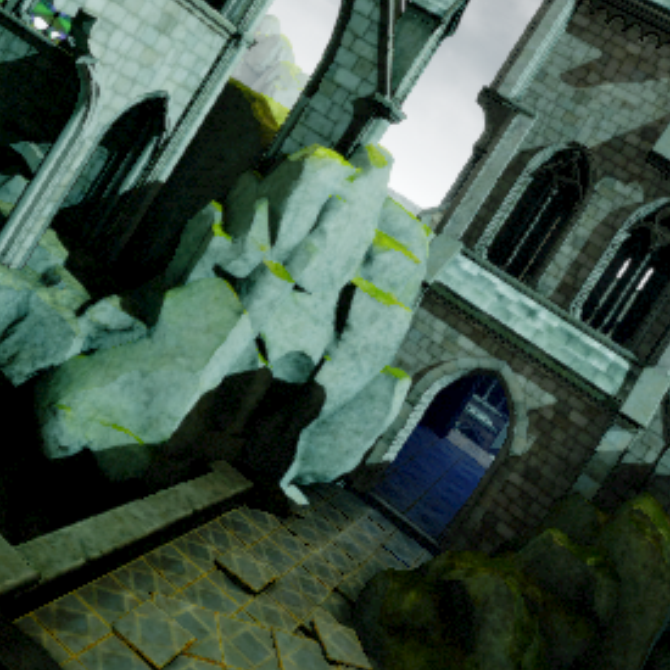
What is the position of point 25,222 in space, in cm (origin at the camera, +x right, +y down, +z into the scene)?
(-681, -259, 1767)

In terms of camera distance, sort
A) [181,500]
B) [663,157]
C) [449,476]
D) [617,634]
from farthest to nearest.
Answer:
1. [449,476]
2. [663,157]
3. [617,634]
4. [181,500]

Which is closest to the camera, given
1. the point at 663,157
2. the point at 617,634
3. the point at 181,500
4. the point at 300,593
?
the point at 181,500

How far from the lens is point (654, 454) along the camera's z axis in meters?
21.1

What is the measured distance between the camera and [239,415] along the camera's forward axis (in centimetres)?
1805

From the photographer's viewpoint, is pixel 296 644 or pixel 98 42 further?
pixel 98 42

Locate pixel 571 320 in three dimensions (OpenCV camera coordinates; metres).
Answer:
(6.67, -0.49, 21.58)

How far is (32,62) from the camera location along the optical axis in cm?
2127

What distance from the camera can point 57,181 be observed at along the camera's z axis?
57.7 feet

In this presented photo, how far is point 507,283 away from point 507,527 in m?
6.66

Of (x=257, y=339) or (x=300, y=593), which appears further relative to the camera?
(x=257, y=339)

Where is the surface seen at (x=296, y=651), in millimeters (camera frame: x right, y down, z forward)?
(-620, 5446, 14728)

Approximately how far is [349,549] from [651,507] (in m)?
7.59

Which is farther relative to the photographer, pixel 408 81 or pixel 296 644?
pixel 408 81

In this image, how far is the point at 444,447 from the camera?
1280 inches

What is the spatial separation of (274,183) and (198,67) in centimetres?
428

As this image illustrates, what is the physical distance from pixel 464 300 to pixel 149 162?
9270 mm

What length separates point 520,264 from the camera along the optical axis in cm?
3239

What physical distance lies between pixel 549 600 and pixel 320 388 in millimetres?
6898

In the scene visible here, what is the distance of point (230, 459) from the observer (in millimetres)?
18420

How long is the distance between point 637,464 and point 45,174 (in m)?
16.7

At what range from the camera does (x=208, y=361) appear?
658 inches

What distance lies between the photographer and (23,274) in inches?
724
